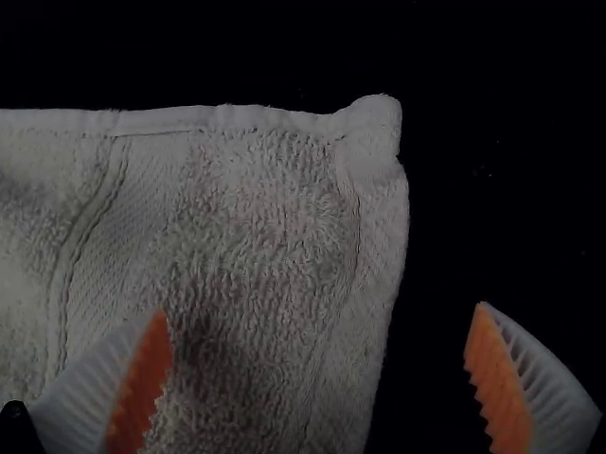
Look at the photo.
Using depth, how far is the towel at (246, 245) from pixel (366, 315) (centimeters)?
3.4 cm
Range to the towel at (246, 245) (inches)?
5.1 in
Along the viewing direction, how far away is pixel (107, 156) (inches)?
5.8 in
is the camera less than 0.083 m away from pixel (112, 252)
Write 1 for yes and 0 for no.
0
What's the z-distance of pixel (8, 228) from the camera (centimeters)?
13.3 cm
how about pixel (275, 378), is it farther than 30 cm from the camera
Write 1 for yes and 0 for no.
0
